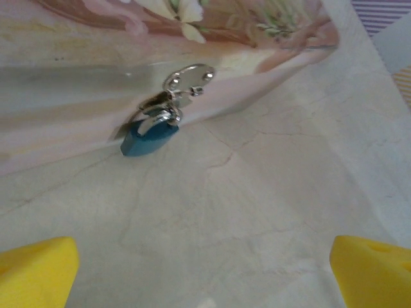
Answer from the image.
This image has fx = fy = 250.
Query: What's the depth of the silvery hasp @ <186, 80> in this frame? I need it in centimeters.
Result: Around 8.9 centimeters
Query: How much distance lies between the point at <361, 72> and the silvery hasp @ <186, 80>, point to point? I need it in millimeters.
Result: Around 406 millimeters
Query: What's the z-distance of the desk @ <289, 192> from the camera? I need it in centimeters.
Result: Around 21.3 centimeters
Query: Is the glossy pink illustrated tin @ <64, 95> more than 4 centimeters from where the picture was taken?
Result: Yes
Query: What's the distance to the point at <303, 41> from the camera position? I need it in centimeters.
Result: Around 12.7 centimeters
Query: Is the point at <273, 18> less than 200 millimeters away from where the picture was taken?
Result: Yes
